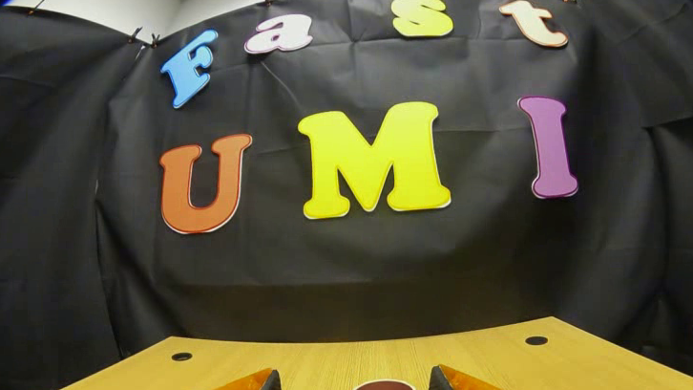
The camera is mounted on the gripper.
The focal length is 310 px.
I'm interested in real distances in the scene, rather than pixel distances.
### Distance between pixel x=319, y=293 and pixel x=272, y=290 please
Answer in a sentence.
Pixel x=272, y=290 lies at a distance from pixel x=319, y=293 of about 11.2 centimetres.

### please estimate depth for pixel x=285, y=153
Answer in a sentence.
Pixel x=285, y=153 appears at a camera distance of 74.1 centimetres.

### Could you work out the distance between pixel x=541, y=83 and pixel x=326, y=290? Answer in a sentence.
The Euclidean distance from pixel x=541, y=83 to pixel x=326, y=290 measures 86.8 centimetres.

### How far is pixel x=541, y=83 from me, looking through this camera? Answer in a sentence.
Relative to the camera, pixel x=541, y=83 sits at a depth of 70.0 centimetres.

